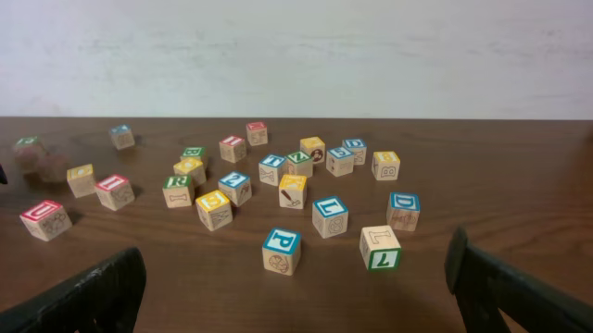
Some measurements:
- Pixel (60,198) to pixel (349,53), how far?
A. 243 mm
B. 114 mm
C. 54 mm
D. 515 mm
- D
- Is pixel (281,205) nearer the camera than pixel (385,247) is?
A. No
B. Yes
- A
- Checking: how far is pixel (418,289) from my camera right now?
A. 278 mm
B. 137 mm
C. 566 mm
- A
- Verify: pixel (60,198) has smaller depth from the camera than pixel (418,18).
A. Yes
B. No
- A
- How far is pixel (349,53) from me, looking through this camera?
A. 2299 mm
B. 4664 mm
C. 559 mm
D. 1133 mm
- C
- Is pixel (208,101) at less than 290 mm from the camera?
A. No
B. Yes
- A
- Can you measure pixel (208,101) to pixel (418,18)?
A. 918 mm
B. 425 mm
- B
